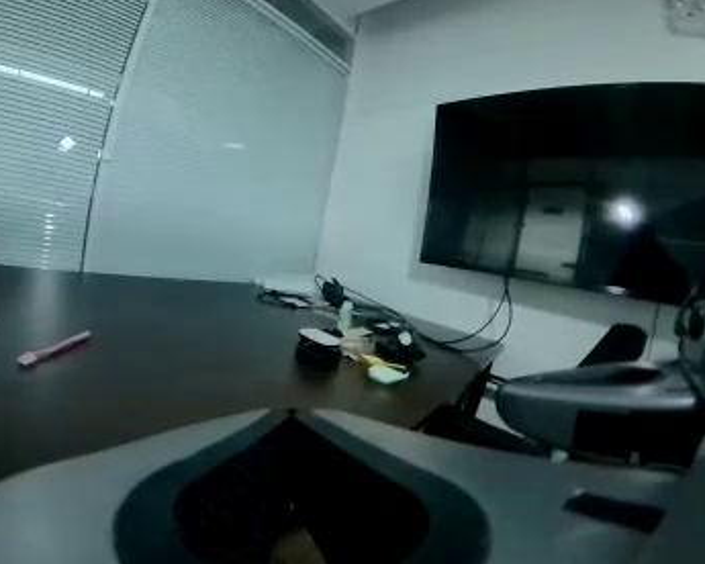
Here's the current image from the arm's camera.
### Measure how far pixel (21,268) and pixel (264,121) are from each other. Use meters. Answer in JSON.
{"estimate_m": 1.289}

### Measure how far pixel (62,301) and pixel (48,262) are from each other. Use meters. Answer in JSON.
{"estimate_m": 0.443}

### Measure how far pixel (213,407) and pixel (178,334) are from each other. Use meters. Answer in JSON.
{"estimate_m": 0.311}

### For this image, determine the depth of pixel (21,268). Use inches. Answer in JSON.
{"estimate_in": 26.8}

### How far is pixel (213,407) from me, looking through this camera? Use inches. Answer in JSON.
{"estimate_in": 16.6}

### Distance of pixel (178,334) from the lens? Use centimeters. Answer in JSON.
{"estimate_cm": 65.2}

